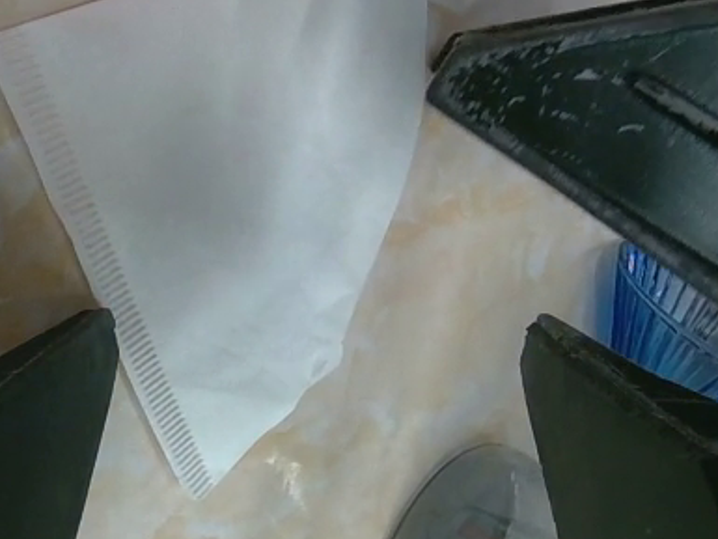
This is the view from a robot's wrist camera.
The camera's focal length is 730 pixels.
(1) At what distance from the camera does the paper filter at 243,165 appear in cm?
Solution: 16.6 cm.
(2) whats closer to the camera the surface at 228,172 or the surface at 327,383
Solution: The surface at 228,172.
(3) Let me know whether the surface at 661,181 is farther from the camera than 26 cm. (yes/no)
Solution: No.
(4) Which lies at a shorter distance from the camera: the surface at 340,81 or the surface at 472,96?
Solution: The surface at 472,96.
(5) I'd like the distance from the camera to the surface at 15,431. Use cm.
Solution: 10.1 cm.
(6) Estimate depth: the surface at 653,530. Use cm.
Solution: 9.4 cm.
